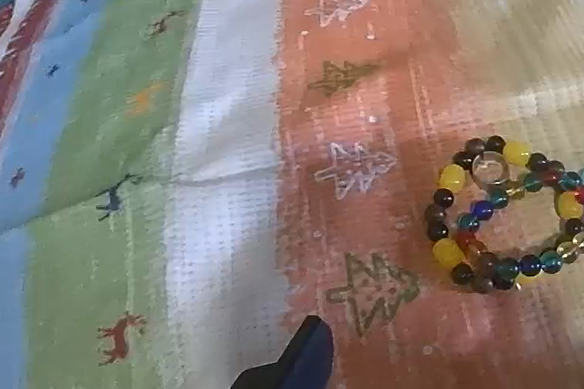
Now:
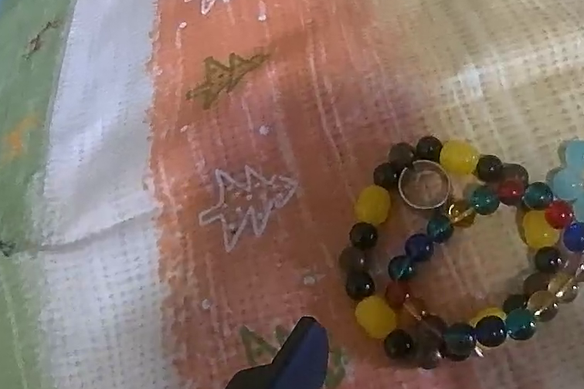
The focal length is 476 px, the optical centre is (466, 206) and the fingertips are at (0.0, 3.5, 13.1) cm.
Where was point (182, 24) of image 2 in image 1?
[304, 32]
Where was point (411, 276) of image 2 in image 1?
[475, 228]
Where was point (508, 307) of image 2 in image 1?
[543, 253]
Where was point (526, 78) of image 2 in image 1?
[569, 103]
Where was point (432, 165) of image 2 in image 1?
[496, 155]
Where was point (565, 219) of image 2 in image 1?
out of view
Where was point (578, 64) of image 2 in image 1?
out of view
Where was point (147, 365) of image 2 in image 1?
[257, 276]
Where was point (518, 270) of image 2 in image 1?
[552, 233]
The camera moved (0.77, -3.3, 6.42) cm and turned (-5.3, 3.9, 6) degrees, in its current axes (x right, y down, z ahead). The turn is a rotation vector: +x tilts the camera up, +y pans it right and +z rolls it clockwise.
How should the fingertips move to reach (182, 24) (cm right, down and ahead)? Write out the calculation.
In image 1: (304, 32)
Lens distortion: too large to triangulate
Depth by eye ≈ 19.8 cm
Right of the camera ≈ -14.4 cm
Down from the camera ≈ -9.3 cm
Offset = (right, down, depth) - fingertips = (-14.4, -9.3, 19.8) - (0.0, 3.5, 13.1) = (-14.4, -12.8, 6.7) cm
Would closing now pinch that exact spot? no
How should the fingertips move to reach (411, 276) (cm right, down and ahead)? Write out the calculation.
In image 1: (475, 228)
Lens distortion: small
Without the rotation = (475, 228) rotated by (5.3, -3.9, -6) degrees = (443, 185)
Shift in y = 185 - 276 = -91 px
Pixels from centre = 185 - 206 = -21 px
Depth = (focal length * move down - pixels from centre * move ahead) / shift = (476 * (-3.3) - (-21) * 6.42) / (-91) = (-1570.8 - (-134.82)) / (-91) = -1435.98 / (-91) = 15.8 cm
Right of the camera = (x - centre x) * depth / focal length = (411 - 466) * 15.8 / 476 = -1.8 cm
Down from the camera = (y - centre y) * depth / focal length = (276 - 206) * 15.8 / 476 = 2.3 cm
Offset = (right, down, depth) - fingertips = (-1.8, 2.3, 15.8) - (0.0, 3.5, 13.1) = (-1.8, -1.2, 2.7) cm
Would closing now pinch that exact spot? no
